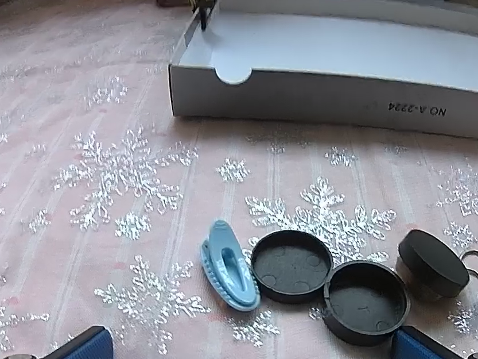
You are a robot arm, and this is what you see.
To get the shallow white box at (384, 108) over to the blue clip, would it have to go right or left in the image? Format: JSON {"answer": "left"}
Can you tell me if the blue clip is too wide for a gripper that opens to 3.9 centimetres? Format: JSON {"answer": false}
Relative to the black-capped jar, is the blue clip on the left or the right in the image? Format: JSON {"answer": "left"}
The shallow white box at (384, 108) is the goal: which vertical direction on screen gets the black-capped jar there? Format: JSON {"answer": "up"}
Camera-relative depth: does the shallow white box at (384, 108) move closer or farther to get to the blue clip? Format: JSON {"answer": "closer"}
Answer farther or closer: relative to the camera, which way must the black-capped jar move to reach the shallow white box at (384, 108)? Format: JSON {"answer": "farther"}
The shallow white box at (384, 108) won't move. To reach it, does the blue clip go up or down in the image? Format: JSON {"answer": "up"}
